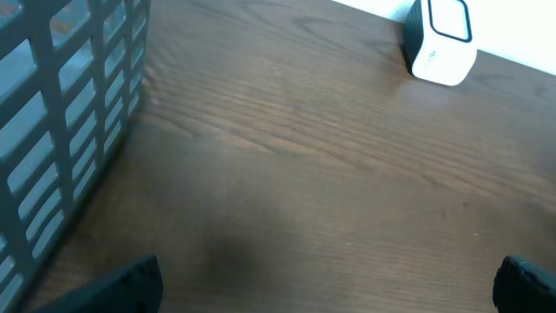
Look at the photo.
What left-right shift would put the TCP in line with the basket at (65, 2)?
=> 3.5 inches left
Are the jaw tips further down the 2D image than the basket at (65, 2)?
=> yes
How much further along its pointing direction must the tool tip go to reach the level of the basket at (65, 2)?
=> 2.3 inches
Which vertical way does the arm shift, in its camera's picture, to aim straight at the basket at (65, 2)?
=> up
